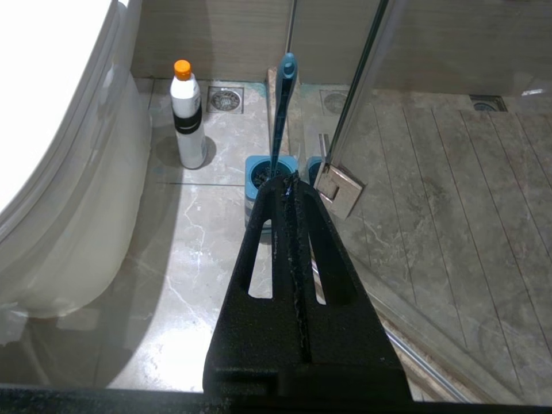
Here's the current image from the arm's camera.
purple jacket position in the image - No purple jacket in this image
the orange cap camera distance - 64.4 centimeters
